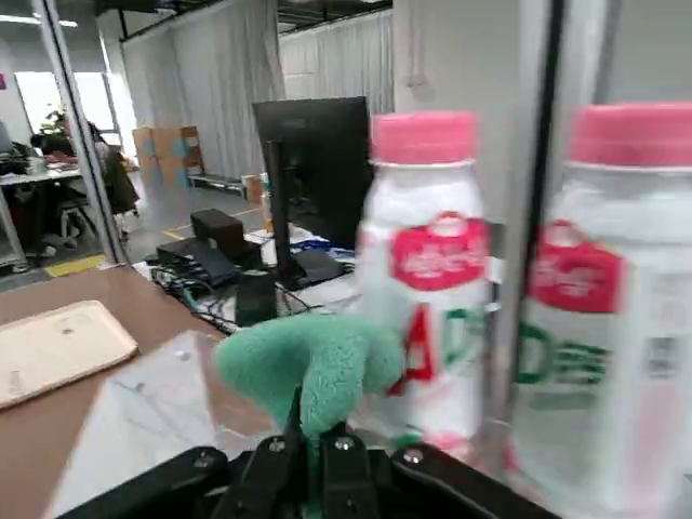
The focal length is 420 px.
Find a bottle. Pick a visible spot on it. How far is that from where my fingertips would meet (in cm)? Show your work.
Where the fingertips would meet: pixel (324, 407), depth ≈ 15.6 cm
Bottle: pixel (422, 253), depth ≈ 15.9 cm
Forward = object depth − fingertip depth = 15.9 − 15.6 = 0.3 cm
Right of the fingertips ≈ 3.7 cm
Down from the fingertips ≈ -5.7 cm
Straight-line distance = √(forward² + right² + down²) = √(0.3² + 3.7² + (-5.7)²) = 6.8 cm
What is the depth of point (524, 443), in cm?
17.0
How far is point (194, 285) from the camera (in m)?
0.932
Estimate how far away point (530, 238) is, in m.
0.248
